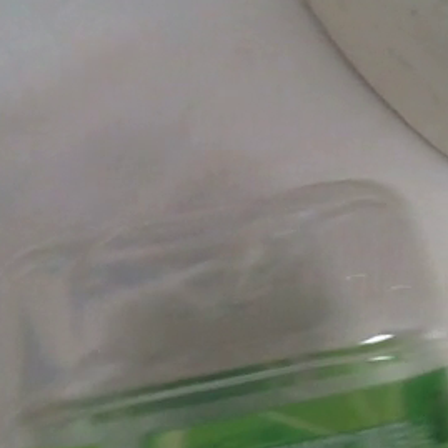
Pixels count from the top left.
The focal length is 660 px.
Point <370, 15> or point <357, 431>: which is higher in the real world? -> Point <357, 431>.
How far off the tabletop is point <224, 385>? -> Around 5.5 centimeters.
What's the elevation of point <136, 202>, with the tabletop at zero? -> Around 0.0 centimeters.
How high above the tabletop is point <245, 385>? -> Around 5.5 centimeters.
